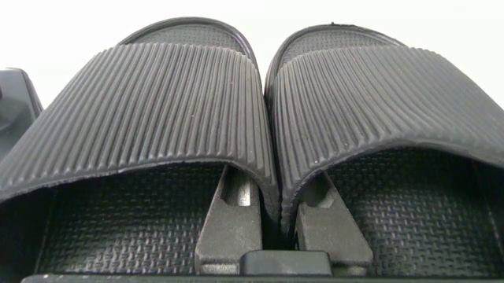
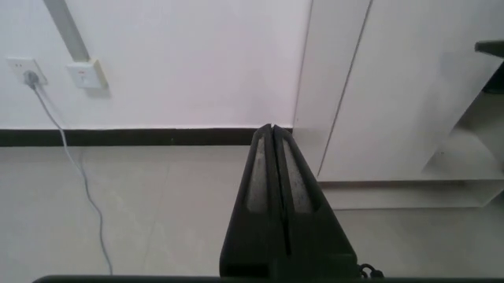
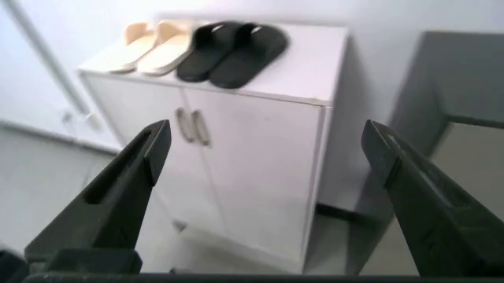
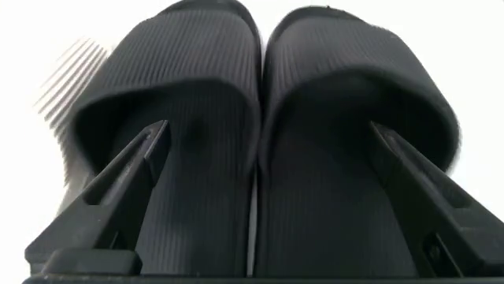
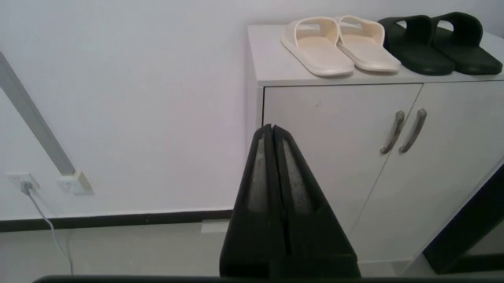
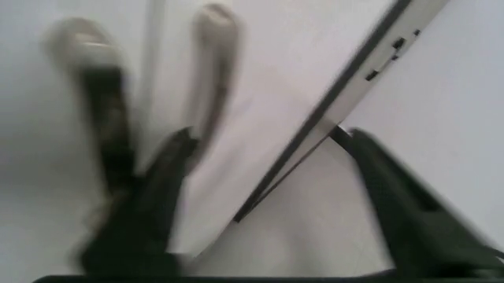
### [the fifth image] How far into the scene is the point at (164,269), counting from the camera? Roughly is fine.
I'd say 945mm.

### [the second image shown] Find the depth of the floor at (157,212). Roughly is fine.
That's 727mm.

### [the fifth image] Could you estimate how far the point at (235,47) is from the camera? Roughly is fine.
Roughly 641mm from the viewpoint.

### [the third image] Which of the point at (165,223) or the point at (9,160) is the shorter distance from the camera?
The point at (165,223) is in front.

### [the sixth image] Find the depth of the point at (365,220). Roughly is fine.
It's about 1165mm away.

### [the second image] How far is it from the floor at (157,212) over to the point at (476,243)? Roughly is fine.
The distance is about 905mm.

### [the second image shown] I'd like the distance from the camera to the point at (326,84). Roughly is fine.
The depth is 538mm.

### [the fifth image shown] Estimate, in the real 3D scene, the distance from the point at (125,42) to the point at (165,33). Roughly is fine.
It comes to 100mm.

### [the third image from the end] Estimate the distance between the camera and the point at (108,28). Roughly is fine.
Approximately 242mm.

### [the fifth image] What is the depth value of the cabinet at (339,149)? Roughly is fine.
Looks like 490mm.

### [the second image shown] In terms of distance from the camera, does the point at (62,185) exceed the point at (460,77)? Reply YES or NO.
YES

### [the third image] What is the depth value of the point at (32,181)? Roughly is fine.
About 1327mm.

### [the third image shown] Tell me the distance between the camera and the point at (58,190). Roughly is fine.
Roughly 1282mm from the viewpoint.

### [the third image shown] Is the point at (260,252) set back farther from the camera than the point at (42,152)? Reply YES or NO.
NO

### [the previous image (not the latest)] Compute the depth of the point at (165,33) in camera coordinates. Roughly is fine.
Depth: 607mm.

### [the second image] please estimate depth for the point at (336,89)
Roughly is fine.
Looks like 481mm.

